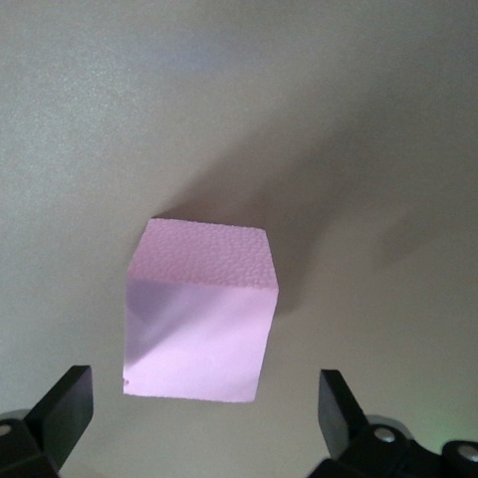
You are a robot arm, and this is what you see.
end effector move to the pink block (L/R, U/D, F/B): left by 0.001 m, then up by 0.044 m, then back by 0.012 m
